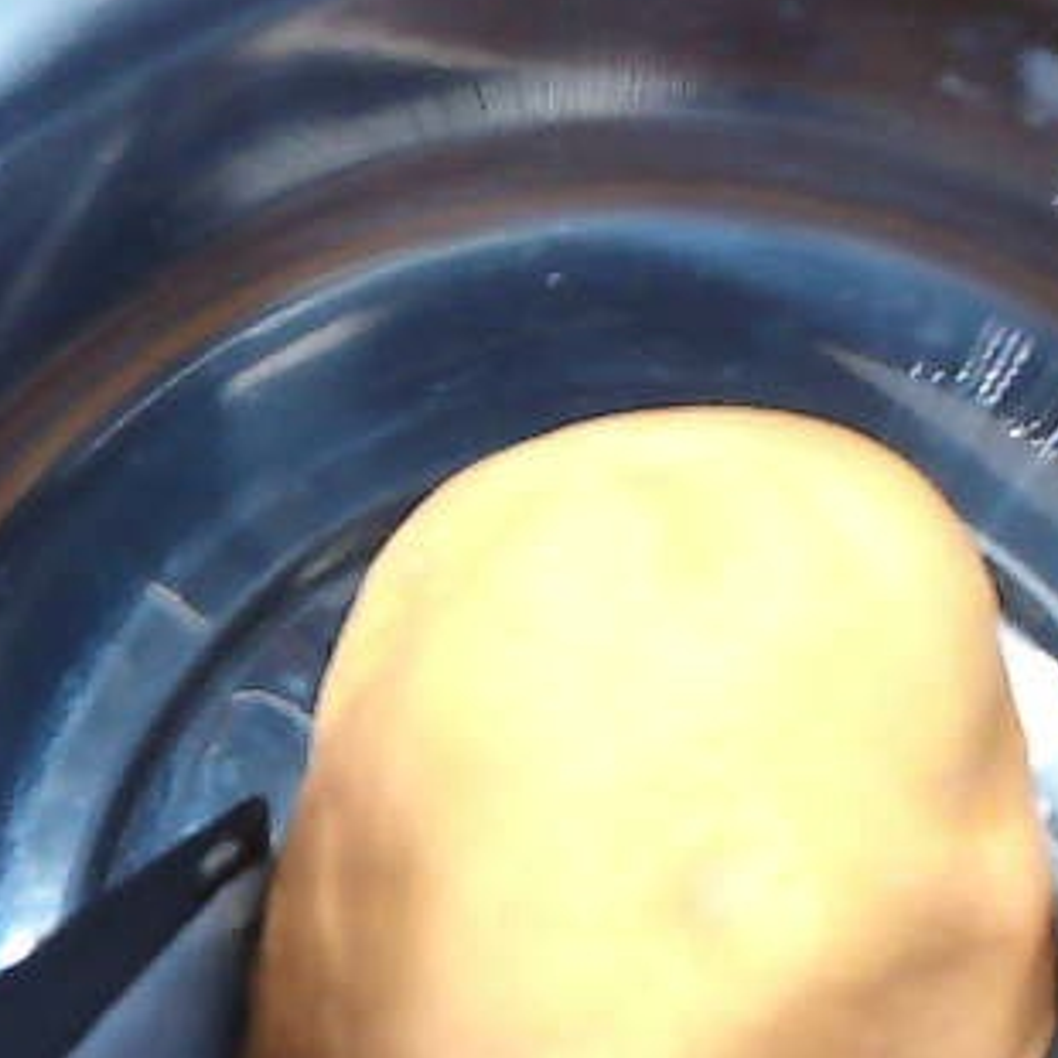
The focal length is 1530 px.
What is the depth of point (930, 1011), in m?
0.109
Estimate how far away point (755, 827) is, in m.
0.104
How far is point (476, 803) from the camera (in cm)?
10.6
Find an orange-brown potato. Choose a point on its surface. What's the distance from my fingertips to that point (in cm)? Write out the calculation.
Where the fingertips would meet: pixel (640, 838), depth ≈ 13.4 cm
Orange-brown potato: pixel (663, 912), depth ≈ 10.2 cm
Ahead = object depth - fingertip depth = 10.2 - 13.4 = -3.2 cm
Right of the fingertips ≈ 0.2 cm
Down from the fingertips ≈ -0.1 cm
Distance = sqrt(ahead^2 + right^2 + down^2) = sqrt((-3.2)^2 + 0.2^2 + (-0.1)^2) = 3.2 cm
